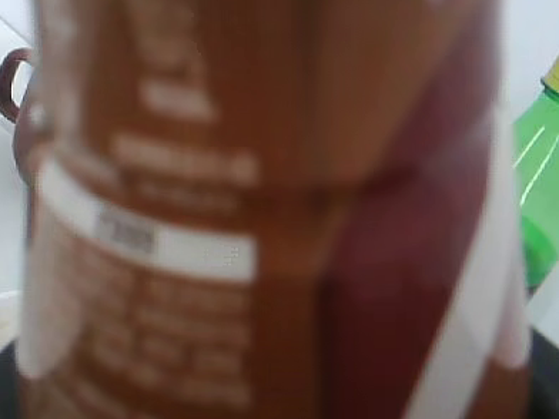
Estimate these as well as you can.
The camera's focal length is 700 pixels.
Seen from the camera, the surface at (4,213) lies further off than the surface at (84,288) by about 356 mm.
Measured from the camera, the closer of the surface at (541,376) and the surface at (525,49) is the surface at (541,376).
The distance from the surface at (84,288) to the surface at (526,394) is 53 mm.
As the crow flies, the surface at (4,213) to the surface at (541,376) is 386 mm.
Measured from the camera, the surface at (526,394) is 84 mm away.
